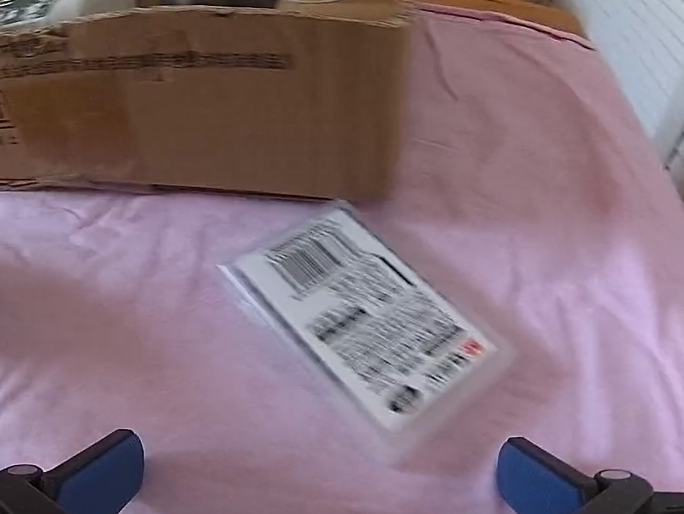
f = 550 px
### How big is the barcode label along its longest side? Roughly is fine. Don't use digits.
seventy-five millimetres

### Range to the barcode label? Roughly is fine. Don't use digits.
one hundred sixty-seven millimetres

